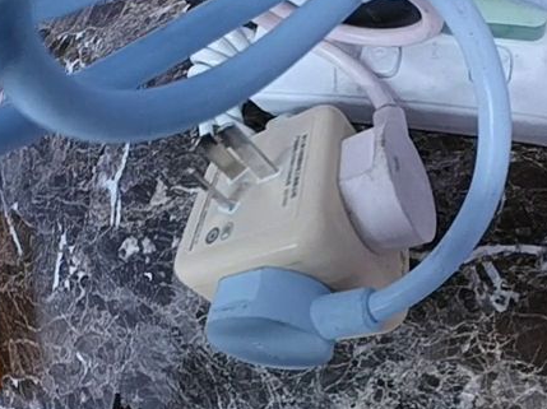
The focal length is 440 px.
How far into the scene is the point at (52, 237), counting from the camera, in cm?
Roughly 27.7 cm from the viewpoint.
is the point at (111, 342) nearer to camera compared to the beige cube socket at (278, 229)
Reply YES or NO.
NO.
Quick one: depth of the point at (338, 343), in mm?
176 mm, roughly.
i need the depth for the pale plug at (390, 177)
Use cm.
Approximately 10.6 cm.
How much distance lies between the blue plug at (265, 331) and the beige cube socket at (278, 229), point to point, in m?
Somewhere around 0.027 m.
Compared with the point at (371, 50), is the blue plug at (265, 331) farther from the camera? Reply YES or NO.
NO.
